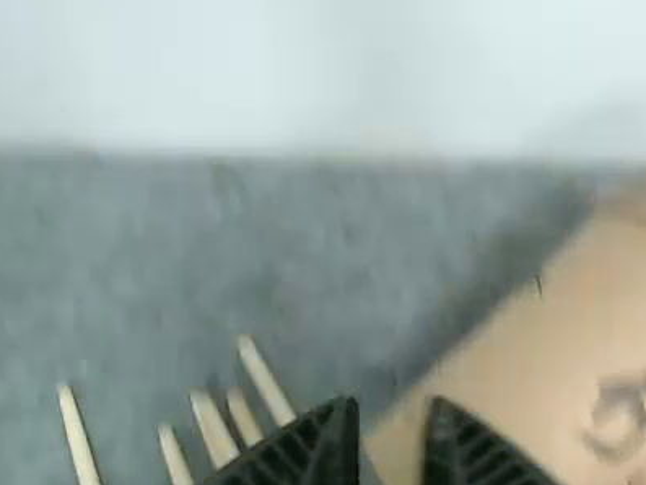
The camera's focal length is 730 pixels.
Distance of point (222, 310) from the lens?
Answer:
27.7 cm
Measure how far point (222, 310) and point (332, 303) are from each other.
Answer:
4.3 cm
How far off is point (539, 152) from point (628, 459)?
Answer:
16.1 cm
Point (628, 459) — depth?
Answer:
14.3 cm
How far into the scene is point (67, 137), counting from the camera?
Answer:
35.8 cm
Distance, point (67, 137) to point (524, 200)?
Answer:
21.4 cm
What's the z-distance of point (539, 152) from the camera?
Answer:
28.1 cm
